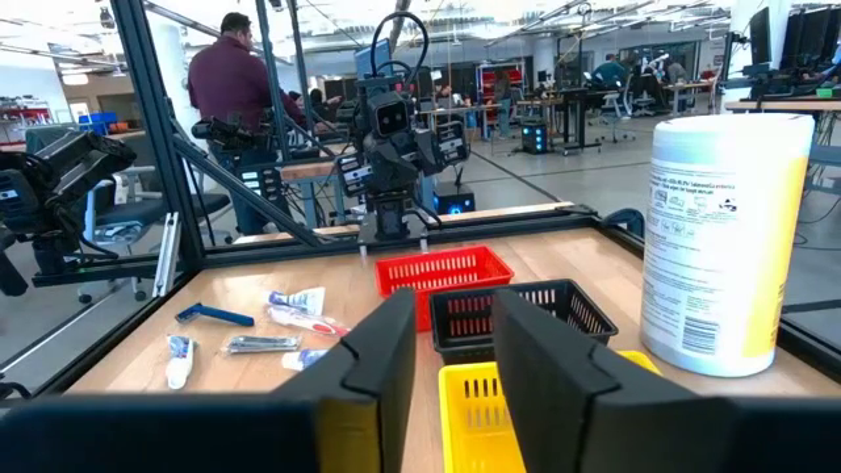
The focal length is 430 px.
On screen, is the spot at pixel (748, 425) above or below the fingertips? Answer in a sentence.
The spot at pixel (748, 425) appears below the fingertips in the picture.
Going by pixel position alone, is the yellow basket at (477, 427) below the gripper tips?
Yes.
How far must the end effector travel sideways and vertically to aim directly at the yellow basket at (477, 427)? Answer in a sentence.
Move the gripper 3.5 cm right and 20.1 cm down.
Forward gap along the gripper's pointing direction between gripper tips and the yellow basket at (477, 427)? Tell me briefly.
Close to 16.1 cm.
